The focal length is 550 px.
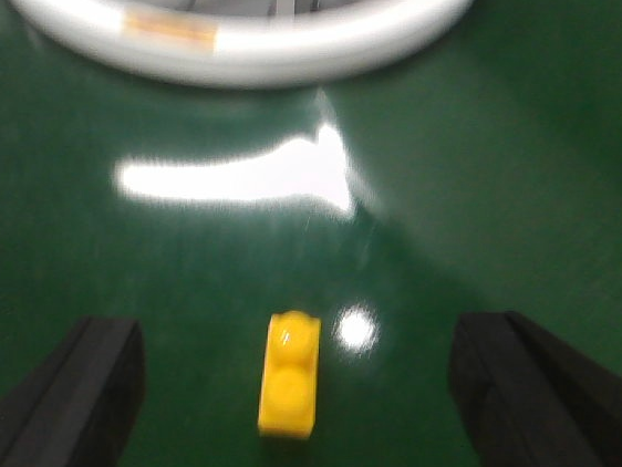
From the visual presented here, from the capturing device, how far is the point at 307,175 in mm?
453

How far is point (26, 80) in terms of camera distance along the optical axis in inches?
19.04

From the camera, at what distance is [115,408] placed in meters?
0.10

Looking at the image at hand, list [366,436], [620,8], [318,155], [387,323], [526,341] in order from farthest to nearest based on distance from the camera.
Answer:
[620,8]
[318,155]
[387,323]
[366,436]
[526,341]

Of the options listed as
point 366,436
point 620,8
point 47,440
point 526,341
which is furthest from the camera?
point 620,8

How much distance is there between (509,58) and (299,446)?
0.41m

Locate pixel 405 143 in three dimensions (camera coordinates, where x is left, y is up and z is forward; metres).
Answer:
(-0.082, 0.079, 0.476)

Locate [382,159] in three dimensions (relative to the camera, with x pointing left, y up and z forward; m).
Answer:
(-0.061, 0.063, 0.466)

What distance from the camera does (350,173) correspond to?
0.46m

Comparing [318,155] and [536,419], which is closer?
[536,419]

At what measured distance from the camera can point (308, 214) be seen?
1.424ft

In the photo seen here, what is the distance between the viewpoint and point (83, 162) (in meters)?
0.45

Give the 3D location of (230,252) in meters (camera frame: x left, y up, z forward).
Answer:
(0.061, -0.015, 0.413)

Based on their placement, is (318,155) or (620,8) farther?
(620,8)

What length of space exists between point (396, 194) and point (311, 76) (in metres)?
0.14

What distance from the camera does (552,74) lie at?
1.742 ft

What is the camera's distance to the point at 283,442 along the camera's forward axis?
0.35 meters

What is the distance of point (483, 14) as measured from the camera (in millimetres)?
575

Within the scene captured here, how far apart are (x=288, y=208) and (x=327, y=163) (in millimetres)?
56

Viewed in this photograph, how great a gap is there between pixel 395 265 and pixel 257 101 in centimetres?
19.7

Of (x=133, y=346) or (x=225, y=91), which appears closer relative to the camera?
(x=133, y=346)

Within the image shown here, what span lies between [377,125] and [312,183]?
0.09 metres

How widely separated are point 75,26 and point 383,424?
16.34 inches
